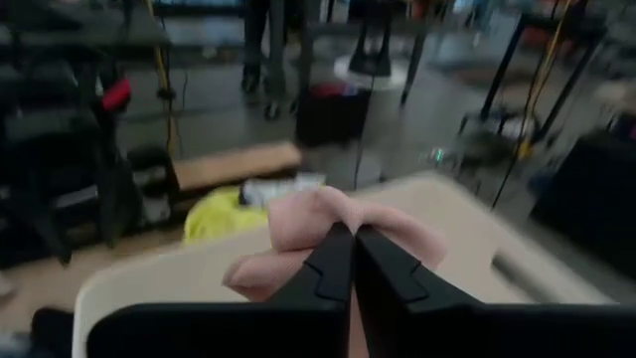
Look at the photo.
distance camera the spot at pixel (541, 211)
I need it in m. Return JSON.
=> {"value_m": 1.9}
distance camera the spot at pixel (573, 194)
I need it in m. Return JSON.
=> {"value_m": 1.7}
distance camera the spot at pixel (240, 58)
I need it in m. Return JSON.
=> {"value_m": 2.5}
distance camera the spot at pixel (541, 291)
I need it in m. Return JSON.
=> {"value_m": 0.3}
